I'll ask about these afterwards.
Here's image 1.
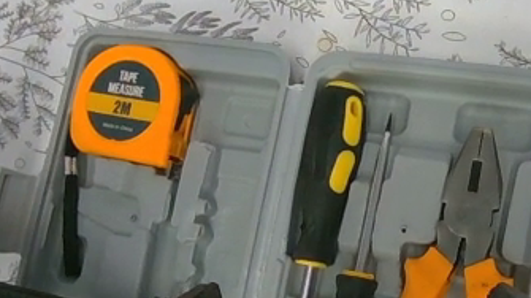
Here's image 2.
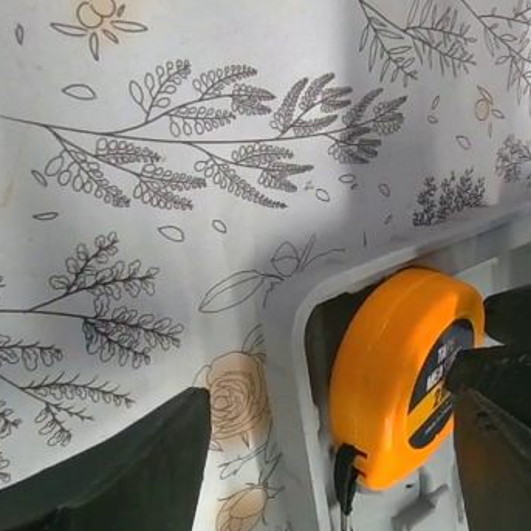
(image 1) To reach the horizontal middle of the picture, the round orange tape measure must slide right.
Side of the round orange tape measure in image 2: right.
